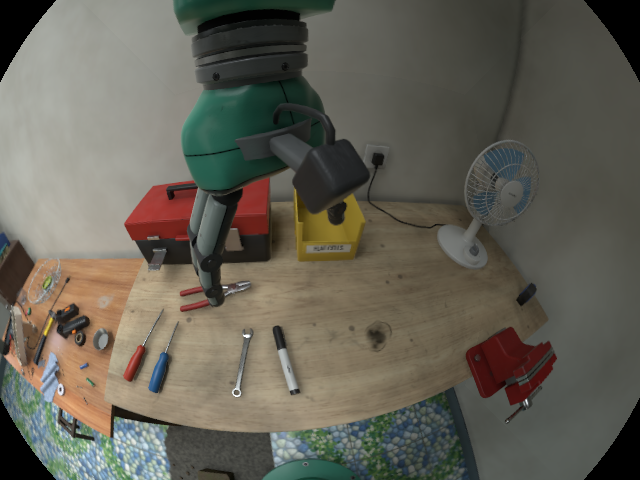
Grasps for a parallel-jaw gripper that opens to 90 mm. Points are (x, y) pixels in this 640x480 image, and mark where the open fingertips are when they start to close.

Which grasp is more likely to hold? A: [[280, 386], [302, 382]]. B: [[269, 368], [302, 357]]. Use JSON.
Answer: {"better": "B", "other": "off_balance"}

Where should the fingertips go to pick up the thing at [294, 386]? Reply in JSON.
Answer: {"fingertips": [[274, 362], [295, 358]]}

